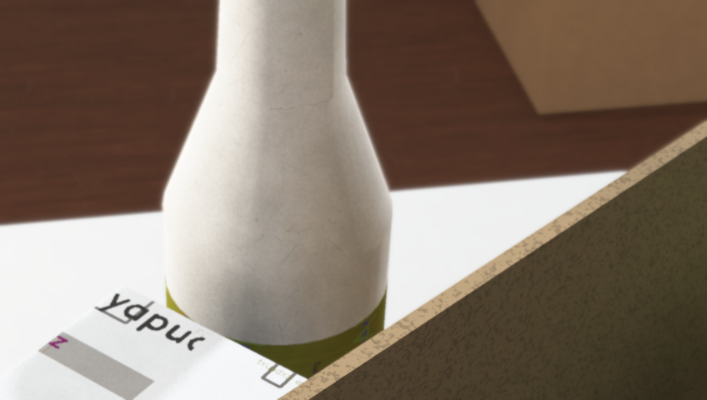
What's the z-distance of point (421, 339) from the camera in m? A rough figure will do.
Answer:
~0.32 m
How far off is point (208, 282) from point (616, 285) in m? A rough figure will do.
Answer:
~0.10 m
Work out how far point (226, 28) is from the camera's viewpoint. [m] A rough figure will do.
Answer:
~0.36 m
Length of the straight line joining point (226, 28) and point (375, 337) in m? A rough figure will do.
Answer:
~0.09 m
